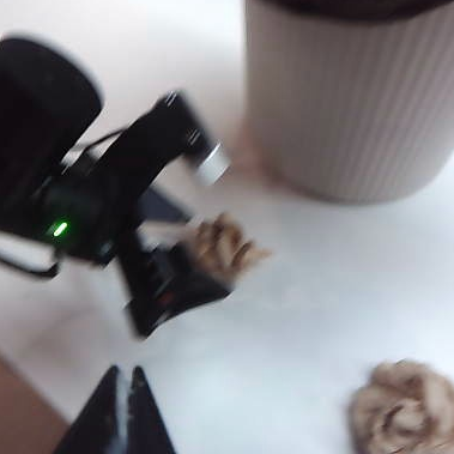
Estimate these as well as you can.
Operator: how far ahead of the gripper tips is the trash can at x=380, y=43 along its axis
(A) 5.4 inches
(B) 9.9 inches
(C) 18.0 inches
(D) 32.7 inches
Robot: (B) 9.9 inches
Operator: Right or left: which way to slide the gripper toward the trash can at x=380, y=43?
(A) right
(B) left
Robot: (A) right
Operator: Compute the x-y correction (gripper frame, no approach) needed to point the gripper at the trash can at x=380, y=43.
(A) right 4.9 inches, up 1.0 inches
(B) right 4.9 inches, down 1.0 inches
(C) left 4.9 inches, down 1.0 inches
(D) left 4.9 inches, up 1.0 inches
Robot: (B) right 4.9 inches, down 1.0 inches
